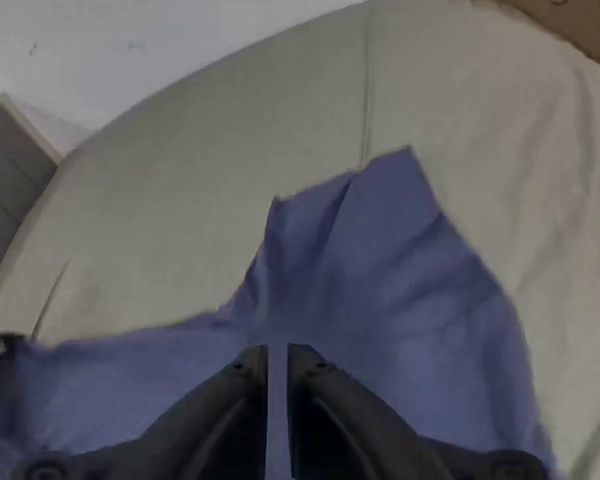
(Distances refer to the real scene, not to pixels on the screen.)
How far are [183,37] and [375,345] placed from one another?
0.92m

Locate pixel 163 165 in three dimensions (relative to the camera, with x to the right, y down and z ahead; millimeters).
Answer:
(-237, -128, 505)

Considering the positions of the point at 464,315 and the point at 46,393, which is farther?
the point at 46,393

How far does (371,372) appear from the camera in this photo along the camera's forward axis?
0.670 ft

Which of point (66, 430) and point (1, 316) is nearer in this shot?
point (66, 430)

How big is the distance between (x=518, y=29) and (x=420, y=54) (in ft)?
0.65

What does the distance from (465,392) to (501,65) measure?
0.40 m

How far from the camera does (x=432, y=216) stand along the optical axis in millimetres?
255

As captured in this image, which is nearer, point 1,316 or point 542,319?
point 542,319

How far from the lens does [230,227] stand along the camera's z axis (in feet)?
1.12

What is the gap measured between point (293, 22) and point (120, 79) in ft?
1.89

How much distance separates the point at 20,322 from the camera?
0.42 meters

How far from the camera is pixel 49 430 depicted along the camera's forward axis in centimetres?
25.9

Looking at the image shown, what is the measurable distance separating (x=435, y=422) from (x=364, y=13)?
2.525ft

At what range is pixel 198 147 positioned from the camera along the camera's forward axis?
48.5 cm

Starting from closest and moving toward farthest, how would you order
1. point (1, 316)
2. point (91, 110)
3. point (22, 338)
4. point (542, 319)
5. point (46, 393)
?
point (542, 319) < point (46, 393) < point (22, 338) < point (1, 316) < point (91, 110)

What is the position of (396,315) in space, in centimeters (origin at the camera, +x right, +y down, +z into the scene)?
(7.1, 5.5, 22.1)

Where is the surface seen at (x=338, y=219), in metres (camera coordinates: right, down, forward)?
(0.035, -0.019, 0.290)

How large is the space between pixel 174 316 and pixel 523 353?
0.30 meters

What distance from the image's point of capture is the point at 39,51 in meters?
0.67

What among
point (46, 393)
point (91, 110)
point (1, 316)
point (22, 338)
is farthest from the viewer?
point (91, 110)

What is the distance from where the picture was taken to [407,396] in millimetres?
186

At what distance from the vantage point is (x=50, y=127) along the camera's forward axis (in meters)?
0.91
